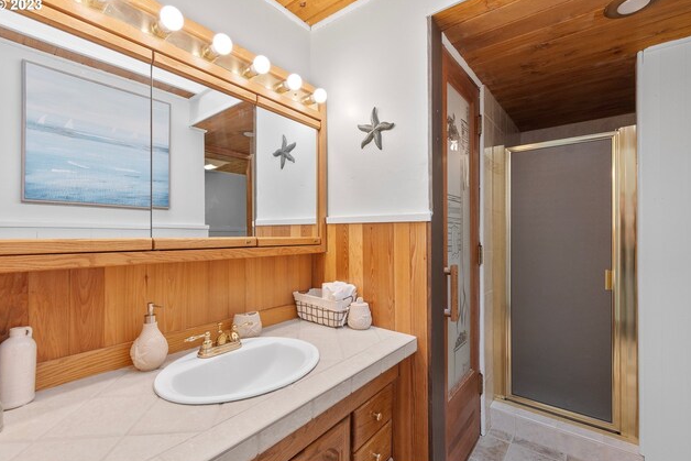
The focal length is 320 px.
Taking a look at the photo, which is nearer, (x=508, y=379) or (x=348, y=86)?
(x=348, y=86)

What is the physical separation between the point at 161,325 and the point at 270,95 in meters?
1.03

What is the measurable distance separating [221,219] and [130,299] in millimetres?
402

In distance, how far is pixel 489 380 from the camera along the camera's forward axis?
78.9 inches

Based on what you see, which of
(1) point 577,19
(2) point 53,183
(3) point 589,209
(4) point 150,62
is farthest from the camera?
(3) point 589,209

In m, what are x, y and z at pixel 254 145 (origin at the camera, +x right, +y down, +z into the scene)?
(-0.39, -0.36, 1.39)

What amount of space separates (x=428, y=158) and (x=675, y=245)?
4.13ft

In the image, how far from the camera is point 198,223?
1.18m

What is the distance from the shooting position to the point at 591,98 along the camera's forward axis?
2.21 meters

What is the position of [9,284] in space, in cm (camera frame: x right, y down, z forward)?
(-90, 14, 86)

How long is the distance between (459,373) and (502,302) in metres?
0.71

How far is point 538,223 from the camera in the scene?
6.69 ft

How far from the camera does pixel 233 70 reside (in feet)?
4.26

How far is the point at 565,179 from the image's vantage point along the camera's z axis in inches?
76.9

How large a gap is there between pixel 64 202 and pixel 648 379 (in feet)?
8.10

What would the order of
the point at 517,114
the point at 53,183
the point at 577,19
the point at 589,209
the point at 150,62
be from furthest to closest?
the point at 517,114 > the point at 589,209 > the point at 577,19 > the point at 150,62 > the point at 53,183

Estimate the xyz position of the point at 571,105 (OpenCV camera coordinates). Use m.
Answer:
(1.61, -0.89, 2.32)

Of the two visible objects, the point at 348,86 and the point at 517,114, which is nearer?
the point at 348,86

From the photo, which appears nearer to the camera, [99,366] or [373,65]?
[99,366]

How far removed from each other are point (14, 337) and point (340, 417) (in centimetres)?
90

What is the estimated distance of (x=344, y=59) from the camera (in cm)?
158

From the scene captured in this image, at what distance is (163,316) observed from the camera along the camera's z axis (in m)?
1.16

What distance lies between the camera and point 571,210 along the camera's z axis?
1.93m
